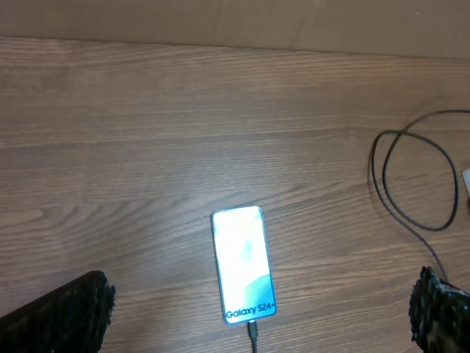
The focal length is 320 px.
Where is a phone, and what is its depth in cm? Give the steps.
Position in the image: (247, 285)
Edges: (236, 209), (251, 320)
Apparent span = sqrt((251 - 236)**2 + (320 - 209)**2) = 112 px
Actual span ~ 15.9 cm
Depth = focal length * actual span / apparent span = 320 * 15.9 / 112 = 45.4 cm
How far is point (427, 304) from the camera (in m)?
0.091
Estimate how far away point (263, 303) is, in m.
0.460
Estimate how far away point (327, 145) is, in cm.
56.8
